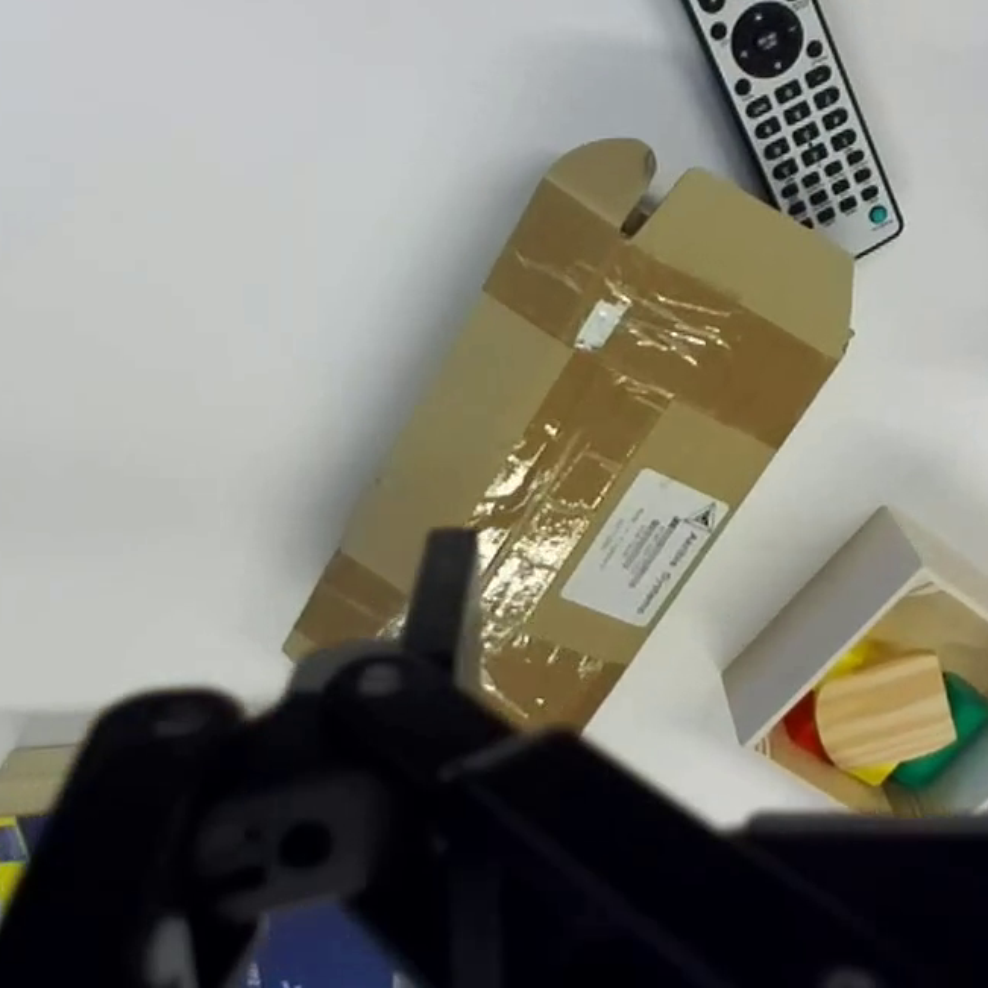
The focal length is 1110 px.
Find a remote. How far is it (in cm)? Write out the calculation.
Location: (771, 61)
Opposite edges: (724, 87), (832, 40)
Size in pixels = √((832 − 724)² + (87 − 40)²) = 118 px
Actual size ≈ 4.8 cm
Distance = focal length × actual size / size in pixels = 1110 × 4.8 / 118 = 45.2 cm
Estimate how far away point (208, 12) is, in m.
0.47
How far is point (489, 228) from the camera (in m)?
0.51
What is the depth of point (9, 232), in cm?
50.1
